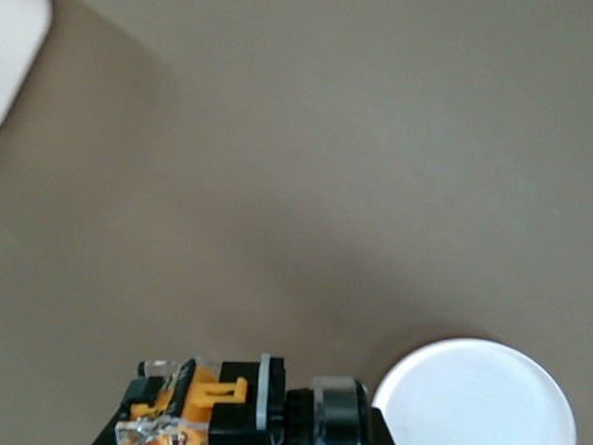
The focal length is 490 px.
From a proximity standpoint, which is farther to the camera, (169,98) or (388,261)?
(169,98)

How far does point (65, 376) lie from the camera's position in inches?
21.44

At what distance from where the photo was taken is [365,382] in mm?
483

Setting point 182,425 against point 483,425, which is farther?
point 483,425

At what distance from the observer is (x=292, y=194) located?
0.488m

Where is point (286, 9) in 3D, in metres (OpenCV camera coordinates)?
(-0.010, -0.206, 0.481)

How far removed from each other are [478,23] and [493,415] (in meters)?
0.367

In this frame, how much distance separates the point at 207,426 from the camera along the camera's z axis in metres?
0.115

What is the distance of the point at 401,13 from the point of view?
0.462 metres

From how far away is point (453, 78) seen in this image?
17.95 inches

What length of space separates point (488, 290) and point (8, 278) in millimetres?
526

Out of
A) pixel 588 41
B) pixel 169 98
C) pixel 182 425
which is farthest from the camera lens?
pixel 169 98

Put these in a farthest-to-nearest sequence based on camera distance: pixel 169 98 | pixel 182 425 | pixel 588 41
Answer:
1. pixel 169 98
2. pixel 588 41
3. pixel 182 425

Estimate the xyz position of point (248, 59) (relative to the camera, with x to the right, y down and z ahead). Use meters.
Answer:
(-0.047, -0.161, 0.490)

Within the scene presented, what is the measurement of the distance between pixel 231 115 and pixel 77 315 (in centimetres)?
28.3

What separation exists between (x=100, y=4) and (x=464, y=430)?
1.877 feet

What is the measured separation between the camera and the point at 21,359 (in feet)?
1.817

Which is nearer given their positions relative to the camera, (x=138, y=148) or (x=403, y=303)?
(x=403, y=303)

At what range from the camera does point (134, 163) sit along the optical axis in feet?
1.696

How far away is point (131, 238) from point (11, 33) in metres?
0.233

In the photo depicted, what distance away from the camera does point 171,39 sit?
1.654ft

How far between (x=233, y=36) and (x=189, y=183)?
153 millimetres

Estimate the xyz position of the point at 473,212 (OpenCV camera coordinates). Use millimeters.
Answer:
(165, -9, 458)
